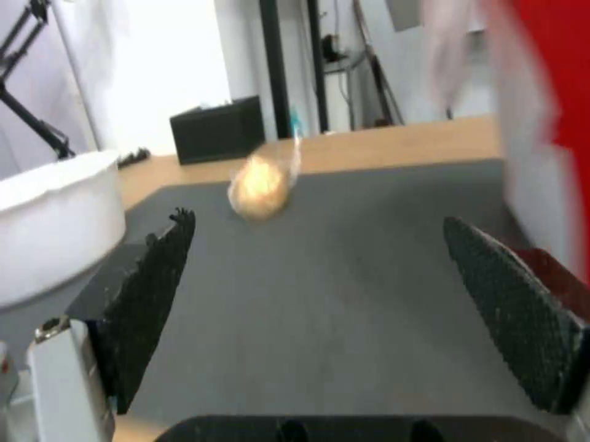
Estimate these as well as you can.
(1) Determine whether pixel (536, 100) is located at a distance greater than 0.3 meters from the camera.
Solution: No.
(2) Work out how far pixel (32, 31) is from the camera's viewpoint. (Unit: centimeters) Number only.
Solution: 74.9
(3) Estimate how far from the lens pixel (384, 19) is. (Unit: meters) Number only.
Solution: 2.627
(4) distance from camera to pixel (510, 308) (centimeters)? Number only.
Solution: 8.7
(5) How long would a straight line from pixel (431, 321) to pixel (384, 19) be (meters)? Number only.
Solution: 2.837
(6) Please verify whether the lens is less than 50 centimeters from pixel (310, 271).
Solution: Yes.
